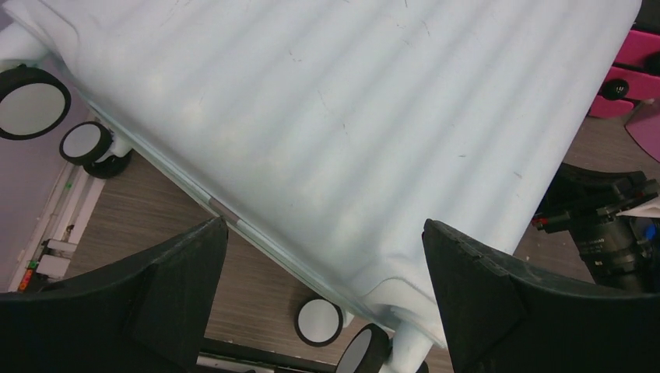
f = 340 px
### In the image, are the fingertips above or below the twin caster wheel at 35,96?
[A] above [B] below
[B] below

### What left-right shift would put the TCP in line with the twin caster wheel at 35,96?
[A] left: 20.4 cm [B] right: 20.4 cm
[A] left: 20.4 cm

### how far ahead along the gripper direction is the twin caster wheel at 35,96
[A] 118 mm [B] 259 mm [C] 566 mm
[A] 118 mm

